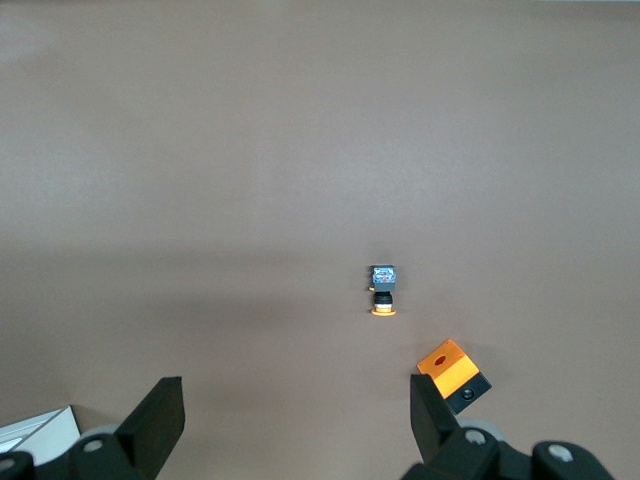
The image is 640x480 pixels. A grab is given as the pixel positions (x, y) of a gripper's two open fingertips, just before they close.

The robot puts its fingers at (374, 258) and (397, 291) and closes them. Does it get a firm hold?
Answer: Yes

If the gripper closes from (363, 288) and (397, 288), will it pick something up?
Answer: Yes

